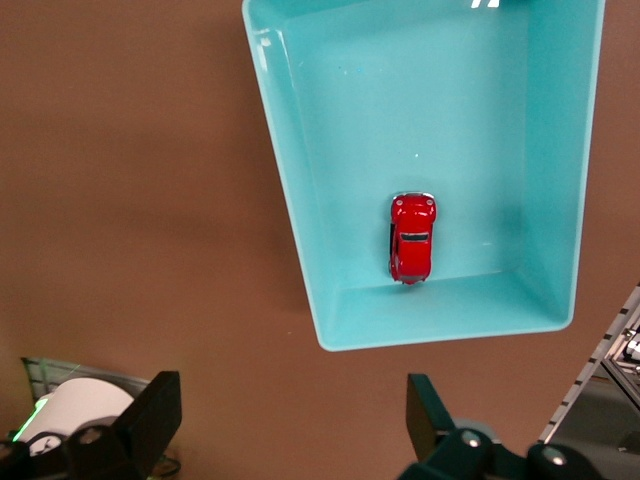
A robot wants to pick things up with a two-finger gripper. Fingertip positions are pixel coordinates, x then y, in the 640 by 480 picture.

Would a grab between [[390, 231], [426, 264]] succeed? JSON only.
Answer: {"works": false, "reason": "too_narrow"}

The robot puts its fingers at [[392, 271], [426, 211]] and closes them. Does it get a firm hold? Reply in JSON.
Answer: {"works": false, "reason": "finger_hits_object"}

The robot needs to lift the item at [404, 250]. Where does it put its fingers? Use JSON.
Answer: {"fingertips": [[380, 236], [438, 238]]}

